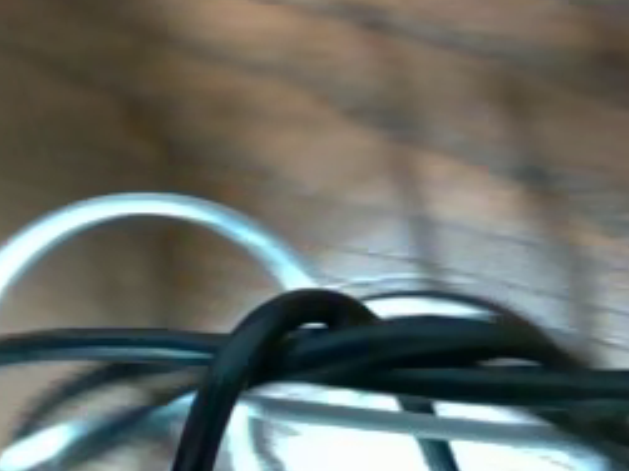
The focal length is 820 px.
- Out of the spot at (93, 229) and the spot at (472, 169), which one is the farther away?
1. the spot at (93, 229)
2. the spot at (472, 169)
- 1. the spot at (93, 229)
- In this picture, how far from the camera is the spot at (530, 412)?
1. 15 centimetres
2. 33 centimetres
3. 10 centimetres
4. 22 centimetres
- 1. 15 centimetres
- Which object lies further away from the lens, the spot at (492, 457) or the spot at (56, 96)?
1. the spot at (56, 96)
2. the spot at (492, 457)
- 1. the spot at (56, 96)
